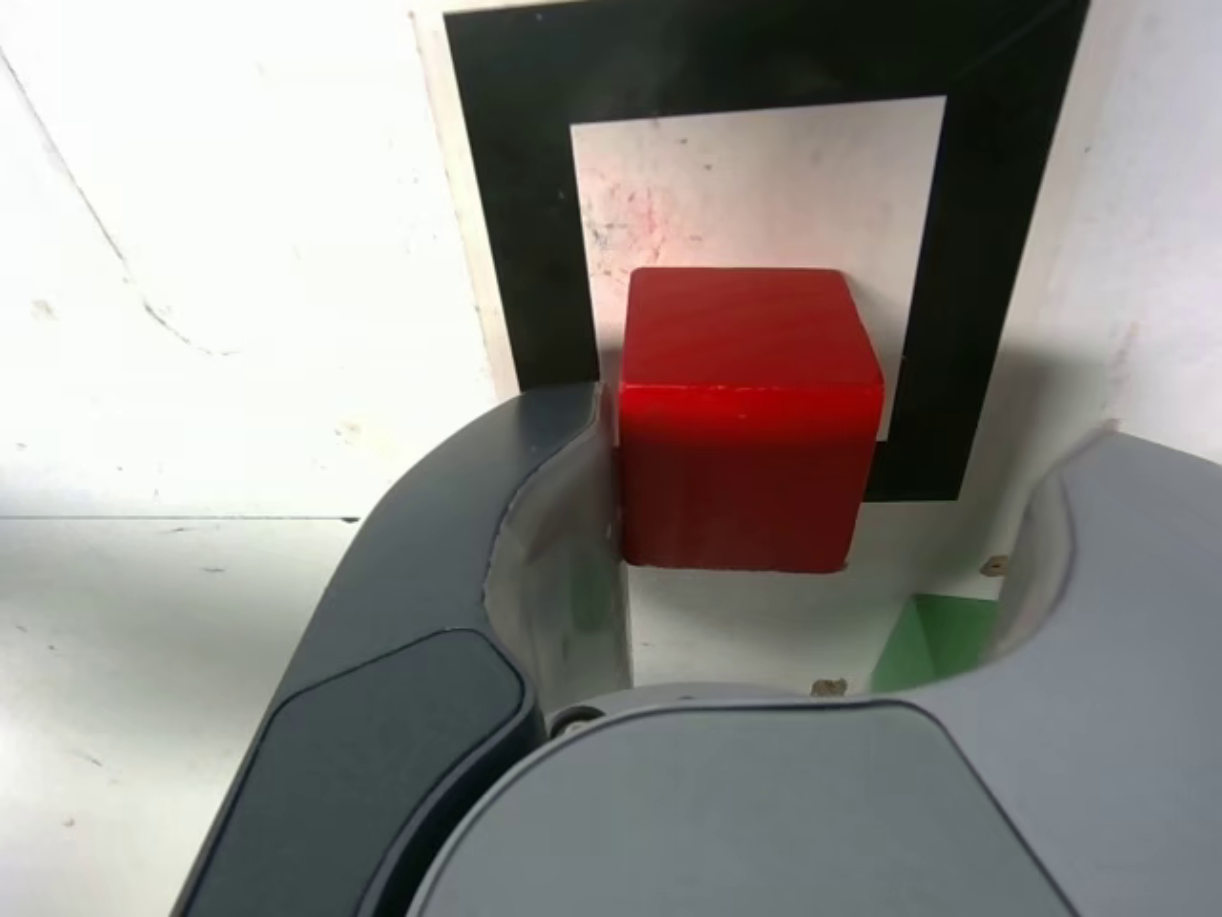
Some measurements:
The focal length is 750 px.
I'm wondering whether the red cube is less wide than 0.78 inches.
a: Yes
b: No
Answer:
b
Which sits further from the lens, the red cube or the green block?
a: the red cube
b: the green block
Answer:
b
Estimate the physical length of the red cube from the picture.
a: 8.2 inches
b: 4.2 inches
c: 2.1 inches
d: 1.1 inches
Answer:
c
